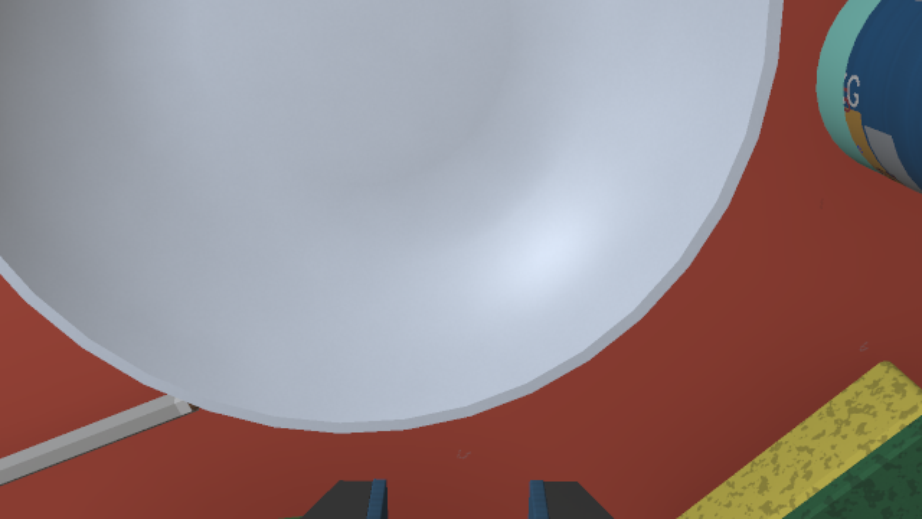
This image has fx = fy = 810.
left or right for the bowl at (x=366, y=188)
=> Should be left.
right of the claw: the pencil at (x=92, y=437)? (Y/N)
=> N
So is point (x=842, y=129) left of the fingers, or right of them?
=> Point (x=842, y=129)? right.
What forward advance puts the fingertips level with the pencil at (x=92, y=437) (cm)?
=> 9.5cm along the approach axis.
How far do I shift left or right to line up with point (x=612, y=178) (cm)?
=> My estimate is 3.8cm right.
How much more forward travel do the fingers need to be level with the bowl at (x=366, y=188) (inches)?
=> The bowl at (x=366, y=188): 4.0in.
